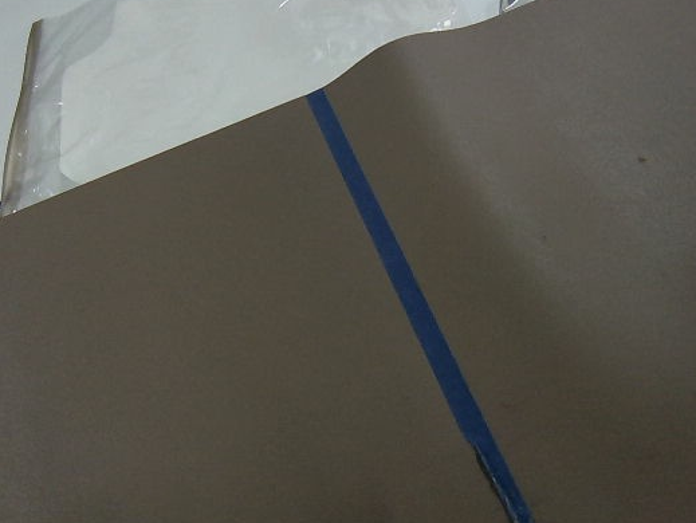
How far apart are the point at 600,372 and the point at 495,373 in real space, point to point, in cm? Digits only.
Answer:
4.0
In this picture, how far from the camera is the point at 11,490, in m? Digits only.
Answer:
0.266
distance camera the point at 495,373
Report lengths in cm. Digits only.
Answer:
24.7
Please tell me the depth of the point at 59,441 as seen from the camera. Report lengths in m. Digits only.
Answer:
0.272
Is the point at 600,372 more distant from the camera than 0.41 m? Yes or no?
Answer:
no
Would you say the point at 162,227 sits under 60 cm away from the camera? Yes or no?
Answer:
yes
